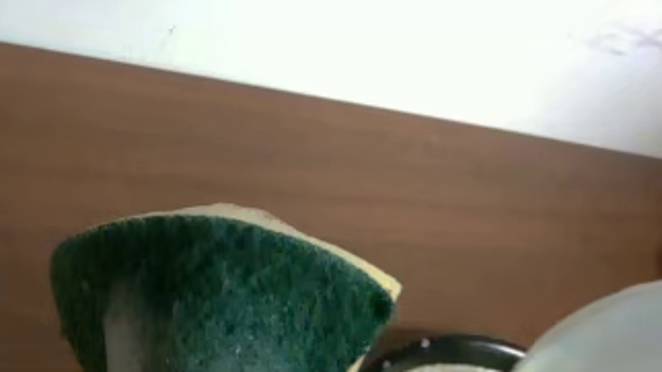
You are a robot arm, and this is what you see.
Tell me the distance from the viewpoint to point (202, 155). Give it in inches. 17.8 in.
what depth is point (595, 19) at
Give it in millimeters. 638 mm or so.
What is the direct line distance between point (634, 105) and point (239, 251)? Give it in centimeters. Looks like 77.7 cm.
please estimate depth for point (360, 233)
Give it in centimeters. Estimated at 49.4 cm.
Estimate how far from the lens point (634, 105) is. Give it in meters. The depth is 0.784 m.
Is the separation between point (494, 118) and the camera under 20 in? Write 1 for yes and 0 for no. 0
